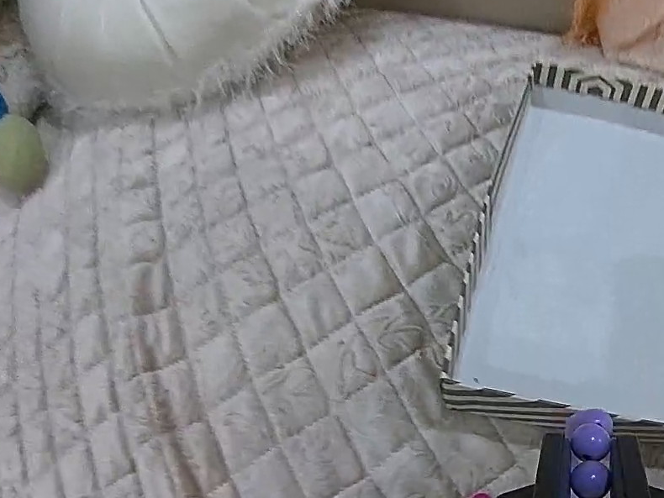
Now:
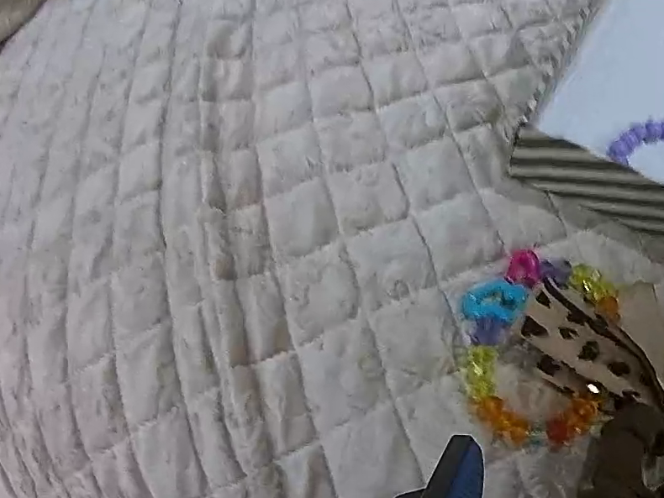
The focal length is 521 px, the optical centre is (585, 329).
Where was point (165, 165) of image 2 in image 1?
[132, 447]
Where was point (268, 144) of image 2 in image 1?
[219, 416]
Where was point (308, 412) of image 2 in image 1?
out of view
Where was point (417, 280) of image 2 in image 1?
out of view
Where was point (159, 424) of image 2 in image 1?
out of view
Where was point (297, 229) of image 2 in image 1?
out of view
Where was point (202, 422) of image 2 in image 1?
out of view
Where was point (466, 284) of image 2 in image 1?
out of view
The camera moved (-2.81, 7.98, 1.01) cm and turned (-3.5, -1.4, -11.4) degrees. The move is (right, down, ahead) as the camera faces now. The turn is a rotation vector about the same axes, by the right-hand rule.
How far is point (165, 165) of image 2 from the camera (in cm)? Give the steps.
In image 1: (132, 447)
Lens distortion: too large to triangulate
Estimated depth ~ 17.6 cm
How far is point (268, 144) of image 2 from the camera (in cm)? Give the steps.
In image 1: (219, 416)
Lens distortion: too large to triangulate
Estimated depth ~ 19.7 cm
